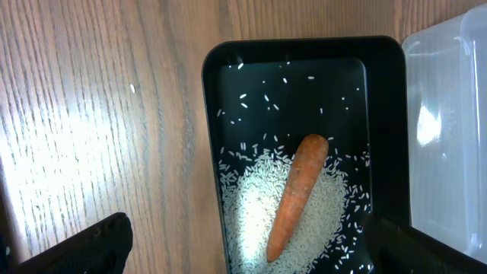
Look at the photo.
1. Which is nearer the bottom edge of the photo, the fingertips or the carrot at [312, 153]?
The fingertips
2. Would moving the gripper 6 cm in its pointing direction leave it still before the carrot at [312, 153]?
Yes
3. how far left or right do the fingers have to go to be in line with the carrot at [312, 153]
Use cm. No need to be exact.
Right: 6 cm
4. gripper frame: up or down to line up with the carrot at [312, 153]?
Down
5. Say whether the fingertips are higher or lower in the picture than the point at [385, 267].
Higher
